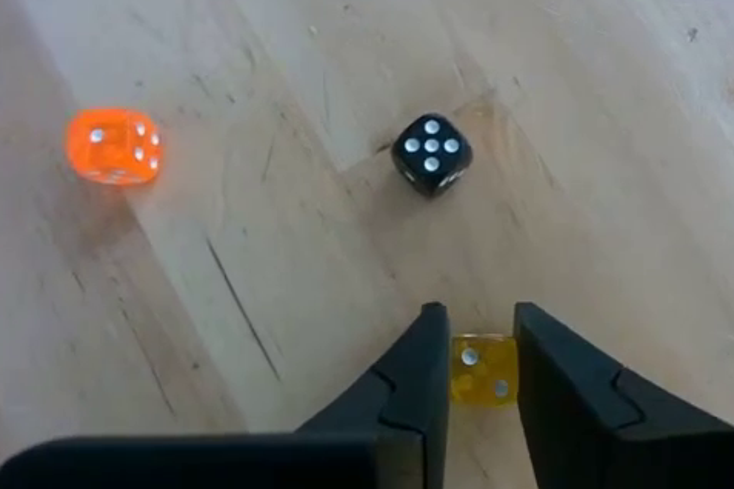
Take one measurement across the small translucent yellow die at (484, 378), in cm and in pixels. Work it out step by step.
Physical span: about 1.5 cm
Endpoints: (484, 334), (484, 406)
Apparent span = 406 - 334 = 72 px
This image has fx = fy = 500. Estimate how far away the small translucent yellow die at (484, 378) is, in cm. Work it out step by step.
Distance from the camera = focal length * physical span / apparent span = 500 * 1.5 / 72 = 10.4 cm
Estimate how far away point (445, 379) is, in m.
0.08
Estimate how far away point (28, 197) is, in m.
0.12
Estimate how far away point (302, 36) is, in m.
0.13
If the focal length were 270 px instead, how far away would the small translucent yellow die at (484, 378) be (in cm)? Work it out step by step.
Distance from the camera = focal length * physical span / apparent span = 270 * 1.5 / 72 = 5.6 cm
